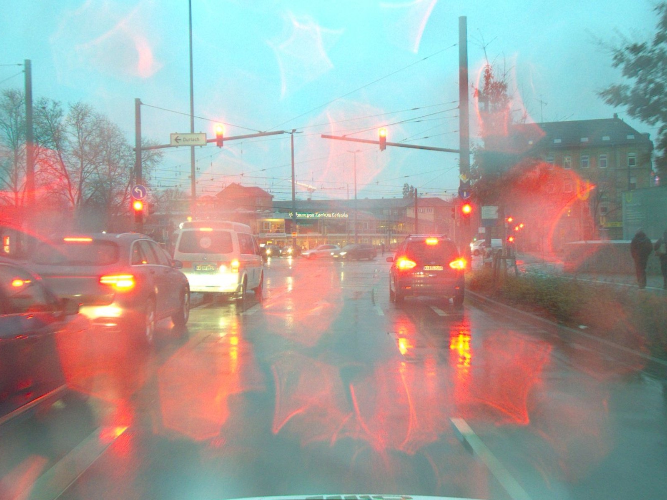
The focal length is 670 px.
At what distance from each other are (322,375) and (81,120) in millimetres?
22252

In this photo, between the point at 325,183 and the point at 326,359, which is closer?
the point at 326,359

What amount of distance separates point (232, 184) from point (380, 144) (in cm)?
650

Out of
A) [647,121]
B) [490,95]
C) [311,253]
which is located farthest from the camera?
[311,253]

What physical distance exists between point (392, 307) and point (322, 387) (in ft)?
33.3

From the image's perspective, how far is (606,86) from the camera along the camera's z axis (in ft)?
32.7

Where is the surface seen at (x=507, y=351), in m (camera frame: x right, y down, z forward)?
(7.34, 4.10, 28.47)

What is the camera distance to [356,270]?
17.5m

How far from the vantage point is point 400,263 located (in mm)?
17413

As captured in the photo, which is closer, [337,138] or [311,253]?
[337,138]

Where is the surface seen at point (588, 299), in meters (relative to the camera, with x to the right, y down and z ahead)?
(4.60, 0.85, 12.24)

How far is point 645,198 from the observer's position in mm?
38851

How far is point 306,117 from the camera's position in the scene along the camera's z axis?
28.6 meters

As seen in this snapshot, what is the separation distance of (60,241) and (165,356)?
206 centimetres

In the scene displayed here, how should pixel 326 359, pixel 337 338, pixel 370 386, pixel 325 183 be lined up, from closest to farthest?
pixel 370 386
pixel 326 359
pixel 337 338
pixel 325 183

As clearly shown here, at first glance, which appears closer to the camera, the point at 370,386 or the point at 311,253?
the point at 370,386

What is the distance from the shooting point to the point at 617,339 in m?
10.6

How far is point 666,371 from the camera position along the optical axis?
27.8 feet

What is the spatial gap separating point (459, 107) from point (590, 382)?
2248 centimetres

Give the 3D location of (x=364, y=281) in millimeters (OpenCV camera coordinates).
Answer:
(805, 792, 17499)

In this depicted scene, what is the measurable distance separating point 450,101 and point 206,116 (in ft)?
33.8

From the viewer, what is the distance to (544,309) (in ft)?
48.6

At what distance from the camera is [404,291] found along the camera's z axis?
17473 millimetres
